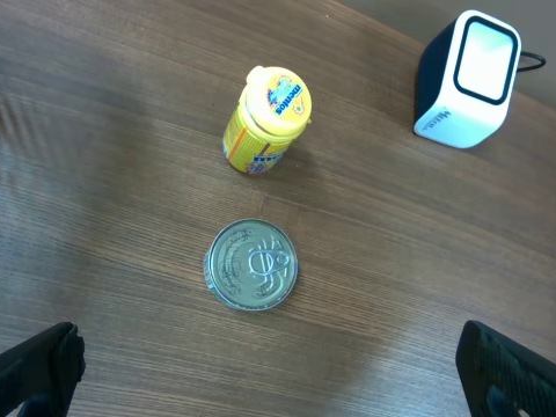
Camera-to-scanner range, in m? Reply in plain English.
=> That's 0.396 meters.
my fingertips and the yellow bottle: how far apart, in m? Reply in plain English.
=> The fingertips are 0.205 meters from the yellow bottle.
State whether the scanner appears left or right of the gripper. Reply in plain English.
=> I'm going with right.
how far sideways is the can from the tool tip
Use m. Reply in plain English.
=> Should be 0.017 meters left.
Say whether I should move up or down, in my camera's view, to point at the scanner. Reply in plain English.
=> Up, in the camera frame.
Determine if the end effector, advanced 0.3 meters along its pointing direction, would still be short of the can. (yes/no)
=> No
